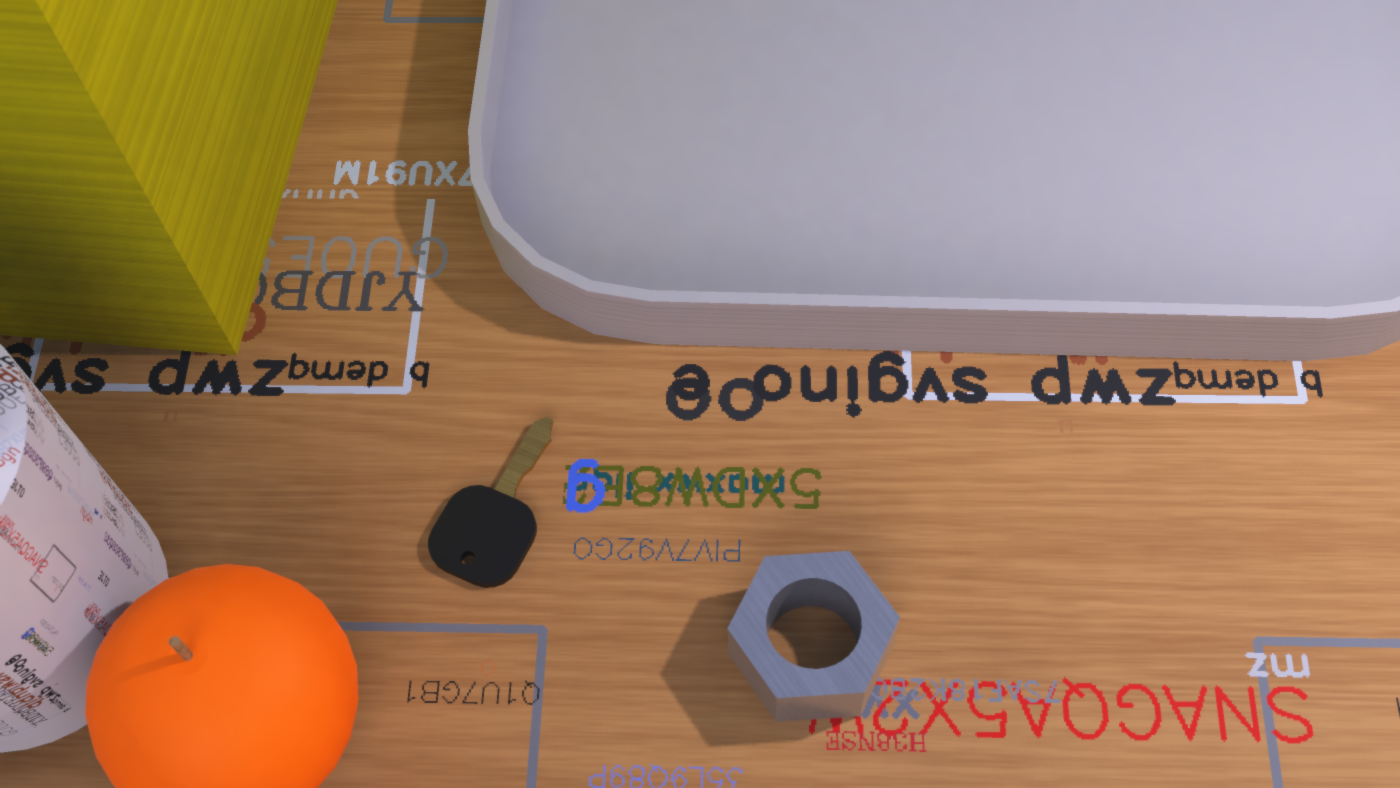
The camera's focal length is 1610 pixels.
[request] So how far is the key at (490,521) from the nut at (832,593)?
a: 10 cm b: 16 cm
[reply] a
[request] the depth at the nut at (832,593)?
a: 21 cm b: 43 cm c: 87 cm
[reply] b
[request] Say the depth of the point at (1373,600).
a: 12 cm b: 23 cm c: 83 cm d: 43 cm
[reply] d
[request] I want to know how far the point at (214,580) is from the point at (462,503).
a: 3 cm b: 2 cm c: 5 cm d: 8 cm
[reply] d
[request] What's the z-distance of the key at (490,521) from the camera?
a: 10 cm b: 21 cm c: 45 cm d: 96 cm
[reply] c
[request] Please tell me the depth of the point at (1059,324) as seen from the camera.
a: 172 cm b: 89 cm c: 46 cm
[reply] c
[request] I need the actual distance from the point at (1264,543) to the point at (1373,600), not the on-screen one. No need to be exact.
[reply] 3 cm
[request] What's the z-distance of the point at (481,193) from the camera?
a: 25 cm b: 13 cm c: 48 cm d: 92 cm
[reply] c
